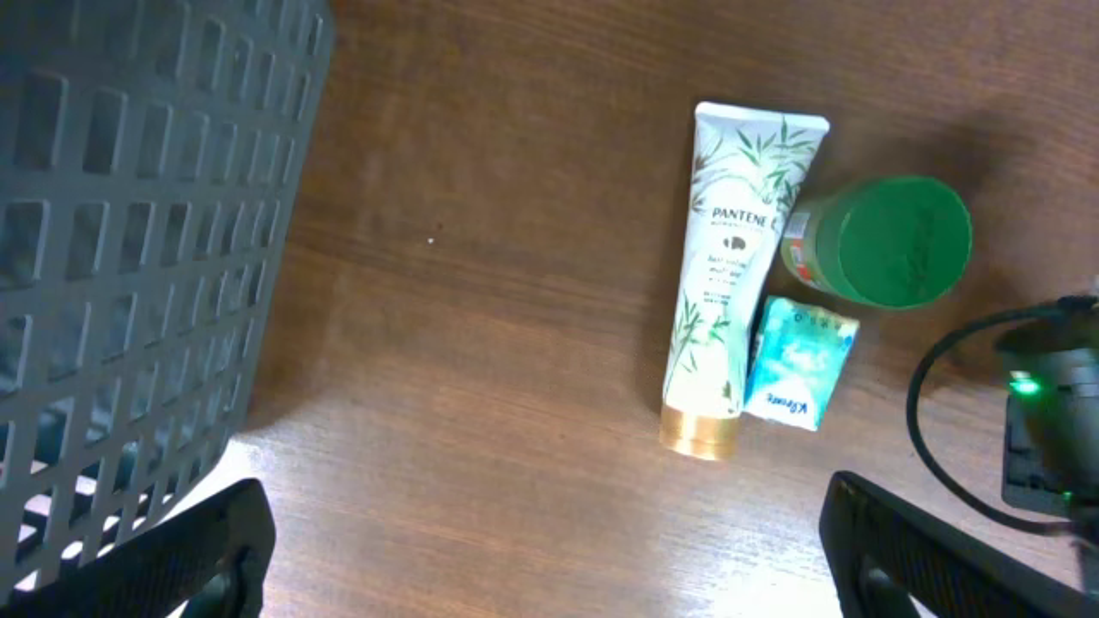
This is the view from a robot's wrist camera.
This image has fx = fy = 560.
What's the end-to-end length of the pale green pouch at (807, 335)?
It measures roughly 2.9 in.

